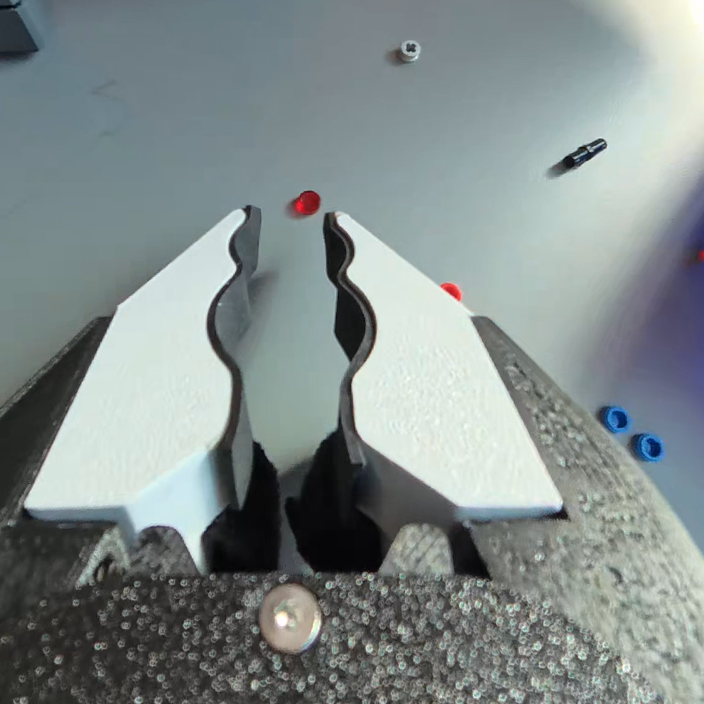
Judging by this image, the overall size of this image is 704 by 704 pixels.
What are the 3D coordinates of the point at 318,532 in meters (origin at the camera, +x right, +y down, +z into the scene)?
(-0.010, 0.048, 0.148)

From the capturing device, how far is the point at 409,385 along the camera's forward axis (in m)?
0.084

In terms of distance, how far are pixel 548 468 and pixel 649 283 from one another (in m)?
0.134

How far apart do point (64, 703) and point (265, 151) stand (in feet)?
0.506

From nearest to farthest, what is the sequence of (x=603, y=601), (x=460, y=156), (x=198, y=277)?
(x=603, y=601) < (x=198, y=277) < (x=460, y=156)

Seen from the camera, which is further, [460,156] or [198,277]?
[460,156]

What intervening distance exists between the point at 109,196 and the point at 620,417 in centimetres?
17.5

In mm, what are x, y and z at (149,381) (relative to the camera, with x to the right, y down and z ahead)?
(-33, 4, 79)

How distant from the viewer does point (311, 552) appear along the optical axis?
148 mm

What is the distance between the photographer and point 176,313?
9.2 cm

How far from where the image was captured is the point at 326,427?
0.506 ft

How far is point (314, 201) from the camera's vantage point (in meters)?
0.163

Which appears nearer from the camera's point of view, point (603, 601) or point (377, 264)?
point (603, 601)

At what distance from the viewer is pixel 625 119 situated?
0.190m

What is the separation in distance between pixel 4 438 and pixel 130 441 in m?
0.018

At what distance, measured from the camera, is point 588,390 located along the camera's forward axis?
170 mm

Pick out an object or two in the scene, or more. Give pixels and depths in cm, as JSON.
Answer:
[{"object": "small red round stud", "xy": [307, 203], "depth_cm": 16.2}]

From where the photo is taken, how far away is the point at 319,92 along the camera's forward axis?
172mm
